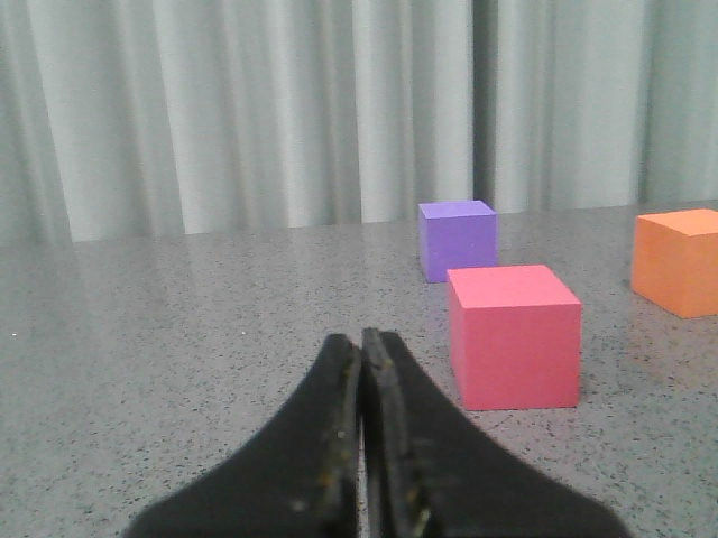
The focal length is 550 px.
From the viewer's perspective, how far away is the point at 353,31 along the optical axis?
65.8 cm

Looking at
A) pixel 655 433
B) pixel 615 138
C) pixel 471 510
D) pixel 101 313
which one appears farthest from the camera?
pixel 615 138

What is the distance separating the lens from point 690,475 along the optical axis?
24.1cm

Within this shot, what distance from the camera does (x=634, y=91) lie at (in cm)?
67.3

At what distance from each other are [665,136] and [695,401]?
539 millimetres

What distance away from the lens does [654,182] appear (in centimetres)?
75.0

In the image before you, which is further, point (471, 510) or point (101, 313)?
point (101, 313)

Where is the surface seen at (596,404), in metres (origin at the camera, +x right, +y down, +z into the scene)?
(0.127, 0.086, 0.297)

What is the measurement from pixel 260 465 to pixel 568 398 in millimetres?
263

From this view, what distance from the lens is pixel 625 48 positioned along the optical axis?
663mm

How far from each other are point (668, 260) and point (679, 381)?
0.116 metres

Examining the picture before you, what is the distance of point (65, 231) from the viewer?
0.711 metres

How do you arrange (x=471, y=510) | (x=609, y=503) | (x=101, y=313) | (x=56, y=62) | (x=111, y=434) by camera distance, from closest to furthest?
(x=471, y=510) < (x=609, y=503) < (x=111, y=434) < (x=101, y=313) < (x=56, y=62)

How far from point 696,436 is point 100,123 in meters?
0.677

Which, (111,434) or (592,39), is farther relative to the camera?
(592,39)

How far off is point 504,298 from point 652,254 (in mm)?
193

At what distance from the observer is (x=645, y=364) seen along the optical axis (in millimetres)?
332

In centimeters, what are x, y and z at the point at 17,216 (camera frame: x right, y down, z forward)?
(-44.1, -3.5, 71.4)

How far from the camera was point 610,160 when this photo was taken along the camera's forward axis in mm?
708

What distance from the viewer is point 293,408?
0.285ft

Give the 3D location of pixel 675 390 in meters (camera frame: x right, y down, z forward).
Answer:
(0.173, 0.080, 0.304)

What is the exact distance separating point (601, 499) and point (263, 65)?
23.19 inches

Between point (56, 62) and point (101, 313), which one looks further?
point (56, 62)
